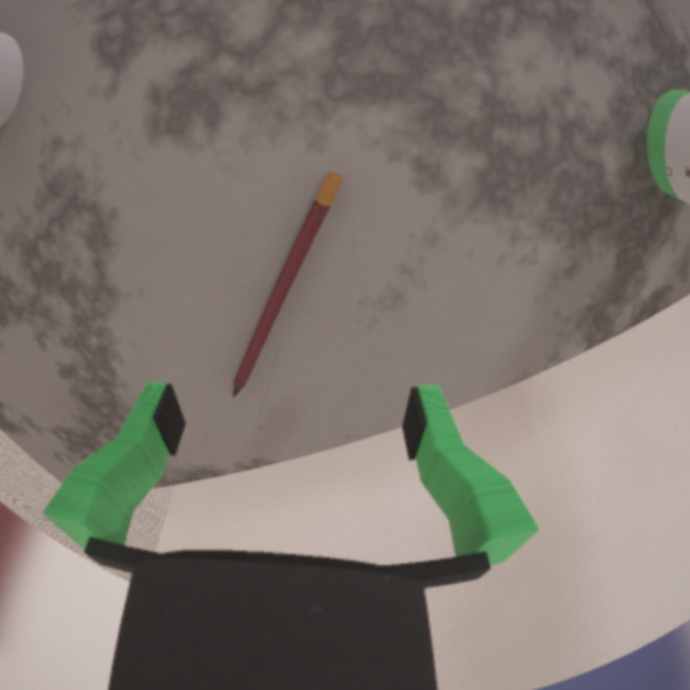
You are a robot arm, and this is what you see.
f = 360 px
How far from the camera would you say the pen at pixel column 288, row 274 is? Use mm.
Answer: Approximately 168 mm.
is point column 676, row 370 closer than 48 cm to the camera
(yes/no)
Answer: Yes.
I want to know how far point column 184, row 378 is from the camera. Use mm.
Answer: 218 mm from the camera.
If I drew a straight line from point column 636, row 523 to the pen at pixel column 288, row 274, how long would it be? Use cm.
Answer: 34.6 cm
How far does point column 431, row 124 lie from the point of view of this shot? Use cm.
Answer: Maybe 13.3 cm.
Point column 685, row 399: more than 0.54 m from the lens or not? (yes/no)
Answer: No.
